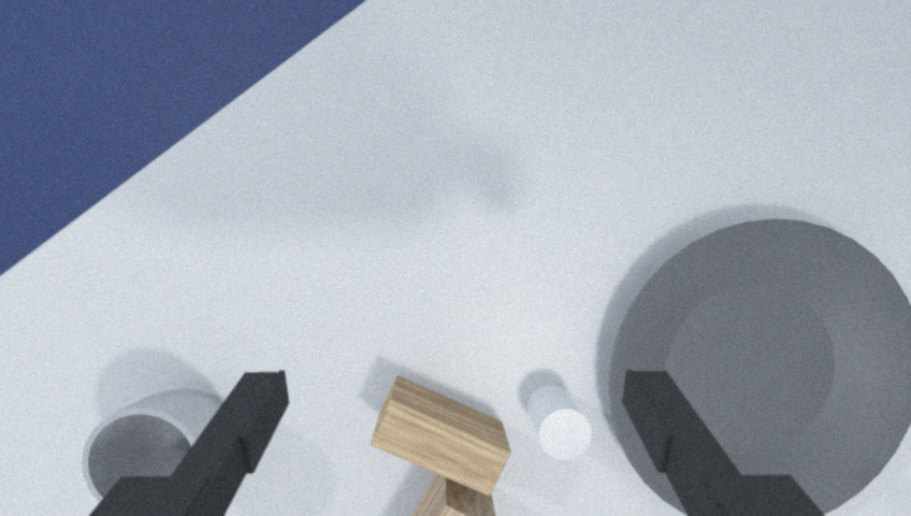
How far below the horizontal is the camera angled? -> approximately 84°
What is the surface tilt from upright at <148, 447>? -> approximately 17°
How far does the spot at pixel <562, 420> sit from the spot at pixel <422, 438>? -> approximately 78 millimeters
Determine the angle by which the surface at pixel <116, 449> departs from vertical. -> approximately 6°
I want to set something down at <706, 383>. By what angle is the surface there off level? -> approximately 0°
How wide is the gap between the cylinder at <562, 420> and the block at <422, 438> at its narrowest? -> approximately 17 millimeters
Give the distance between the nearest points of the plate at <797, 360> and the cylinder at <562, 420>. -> approximately 17 millimeters
